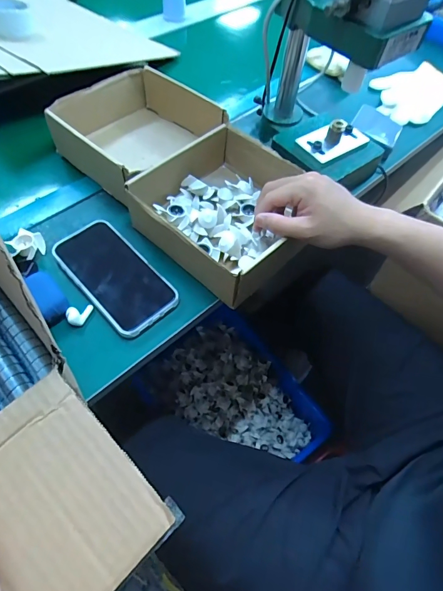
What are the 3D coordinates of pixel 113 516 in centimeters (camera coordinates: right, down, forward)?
(-7.2, 14.7, 26.1)

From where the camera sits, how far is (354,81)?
46.7 cm

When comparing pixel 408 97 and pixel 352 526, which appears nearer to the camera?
pixel 352 526

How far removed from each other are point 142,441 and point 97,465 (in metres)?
0.254

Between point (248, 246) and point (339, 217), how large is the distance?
0.127 meters

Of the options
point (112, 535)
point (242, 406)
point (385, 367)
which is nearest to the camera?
point (112, 535)

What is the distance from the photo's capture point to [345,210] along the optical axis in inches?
16.10

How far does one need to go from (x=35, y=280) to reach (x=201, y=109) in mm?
356

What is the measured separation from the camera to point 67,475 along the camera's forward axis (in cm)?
26.8

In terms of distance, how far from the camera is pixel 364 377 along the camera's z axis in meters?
0.591

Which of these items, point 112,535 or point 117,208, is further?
point 117,208

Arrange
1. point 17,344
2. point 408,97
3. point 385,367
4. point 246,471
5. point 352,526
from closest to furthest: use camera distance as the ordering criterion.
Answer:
point 17,344, point 352,526, point 246,471, point 385,367, point 408,97

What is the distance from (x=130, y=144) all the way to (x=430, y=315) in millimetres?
570

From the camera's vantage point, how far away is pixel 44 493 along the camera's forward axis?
10.35 inches

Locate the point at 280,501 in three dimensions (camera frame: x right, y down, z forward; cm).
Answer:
(7.2, 25.1, 47.7)

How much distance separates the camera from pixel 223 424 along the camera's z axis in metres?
0.965

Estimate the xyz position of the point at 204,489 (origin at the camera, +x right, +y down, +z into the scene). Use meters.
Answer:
(-0.021, 0.238, 0.481)

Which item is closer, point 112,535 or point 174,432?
point 112,535

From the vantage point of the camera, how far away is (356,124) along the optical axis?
2.163 feet

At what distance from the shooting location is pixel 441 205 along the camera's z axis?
703mm

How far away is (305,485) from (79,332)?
0.337m

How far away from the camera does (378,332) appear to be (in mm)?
634

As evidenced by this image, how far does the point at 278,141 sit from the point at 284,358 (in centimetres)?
67.9
